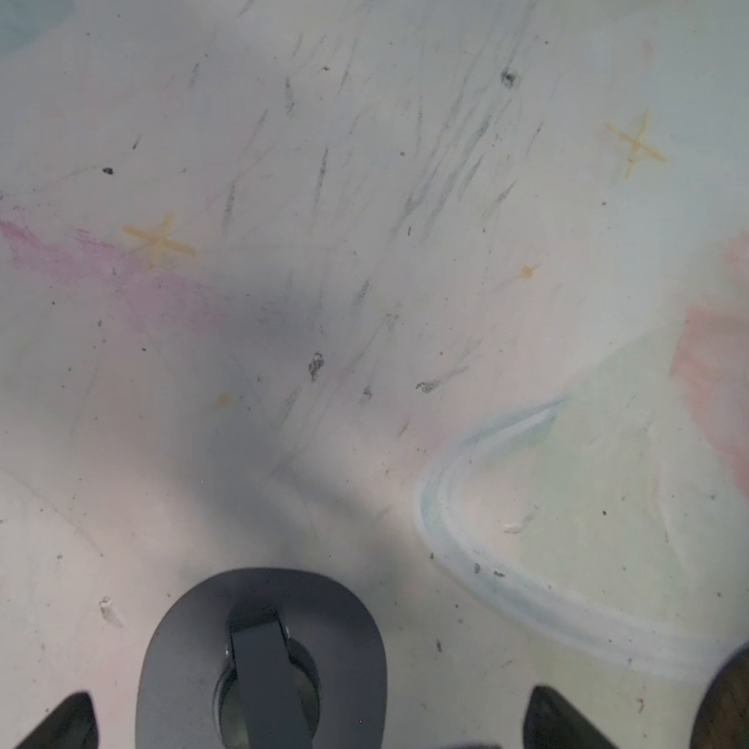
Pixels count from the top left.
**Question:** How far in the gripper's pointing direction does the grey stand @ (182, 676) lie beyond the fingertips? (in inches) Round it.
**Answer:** 2

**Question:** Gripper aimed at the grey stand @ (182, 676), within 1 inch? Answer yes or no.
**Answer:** No

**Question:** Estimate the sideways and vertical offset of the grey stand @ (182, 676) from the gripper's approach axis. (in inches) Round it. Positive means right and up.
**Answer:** [-2, -2]

